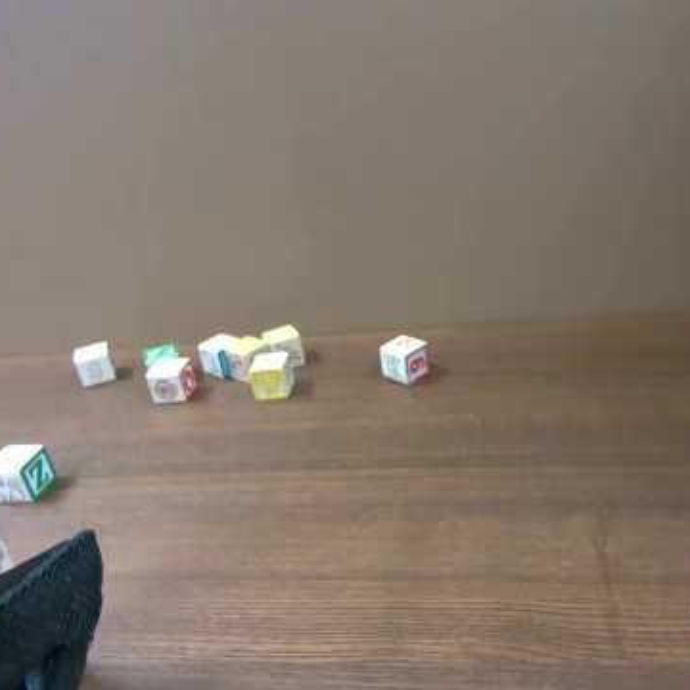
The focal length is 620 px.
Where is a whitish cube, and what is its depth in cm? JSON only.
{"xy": [171, 380], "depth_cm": 54.0}
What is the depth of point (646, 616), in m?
0.301
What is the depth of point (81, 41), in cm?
55.1
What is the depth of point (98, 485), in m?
0.445
